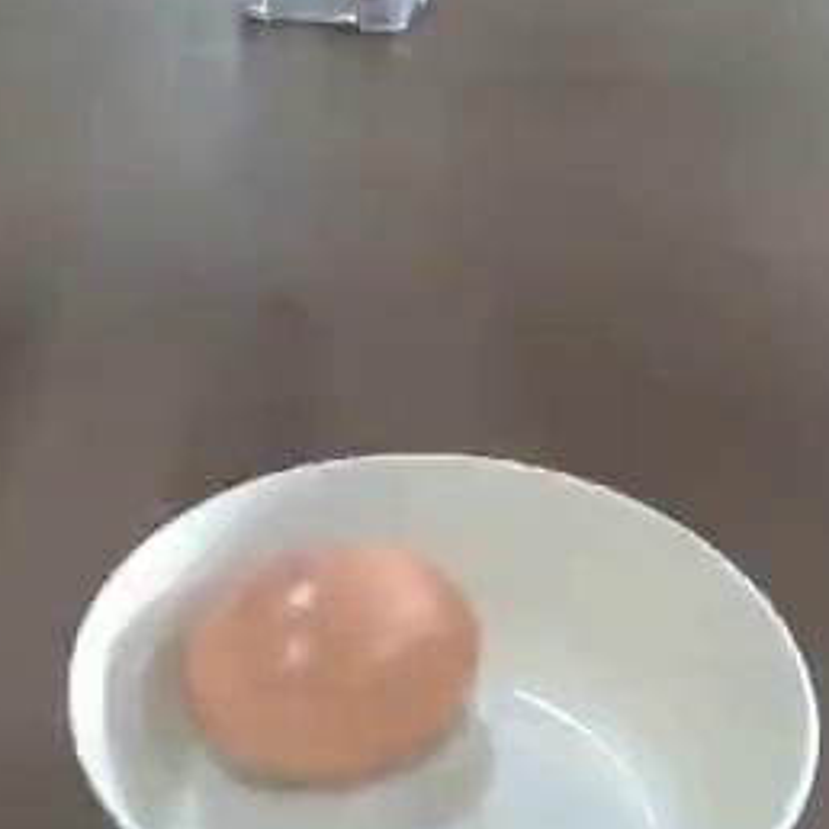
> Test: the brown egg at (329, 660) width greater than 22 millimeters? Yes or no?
yes
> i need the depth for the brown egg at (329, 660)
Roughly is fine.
0.22 meters
